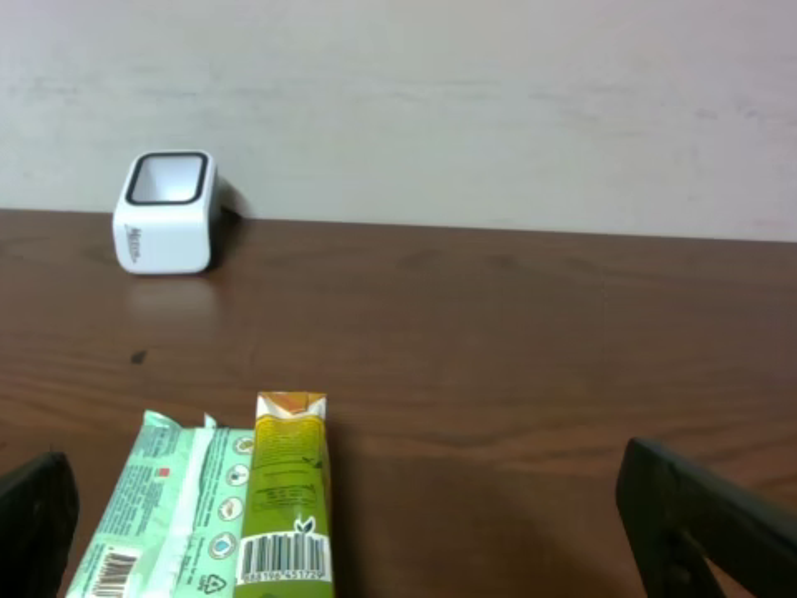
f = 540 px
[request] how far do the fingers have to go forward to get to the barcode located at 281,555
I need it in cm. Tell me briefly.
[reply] That'd be 7.2 cm.
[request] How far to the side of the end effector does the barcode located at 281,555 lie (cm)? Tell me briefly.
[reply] For the barcode located at 281,555: 2.1 cm left.
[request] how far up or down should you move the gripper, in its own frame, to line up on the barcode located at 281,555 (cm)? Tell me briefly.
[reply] I'd say 10.2 cm down.
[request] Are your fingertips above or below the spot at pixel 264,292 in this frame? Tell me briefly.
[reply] The fingertips appear below the spot at pixel 264,292 in the frame.
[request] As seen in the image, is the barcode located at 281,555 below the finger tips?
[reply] Yes.
